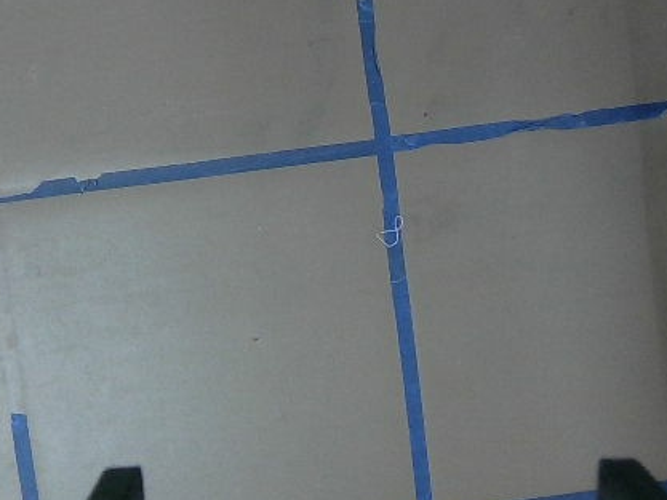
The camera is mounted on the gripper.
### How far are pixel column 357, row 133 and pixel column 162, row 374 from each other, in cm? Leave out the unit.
19.3

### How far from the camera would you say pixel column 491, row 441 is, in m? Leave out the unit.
0.478

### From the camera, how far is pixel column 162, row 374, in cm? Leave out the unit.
46.5

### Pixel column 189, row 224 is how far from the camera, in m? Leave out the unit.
0.455

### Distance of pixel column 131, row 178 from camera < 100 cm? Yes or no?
Yes

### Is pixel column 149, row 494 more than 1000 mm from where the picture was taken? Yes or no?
No

